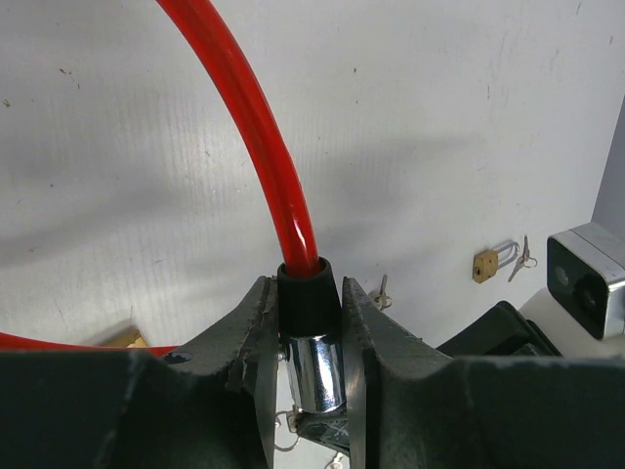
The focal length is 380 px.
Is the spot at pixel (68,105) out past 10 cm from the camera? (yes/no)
Yes.
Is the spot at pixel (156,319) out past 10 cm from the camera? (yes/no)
Yes.
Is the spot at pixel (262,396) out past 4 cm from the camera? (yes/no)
Yes.
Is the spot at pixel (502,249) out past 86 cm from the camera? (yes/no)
No.
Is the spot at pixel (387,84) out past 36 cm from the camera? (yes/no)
No.
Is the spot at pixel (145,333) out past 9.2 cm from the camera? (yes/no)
Yes.
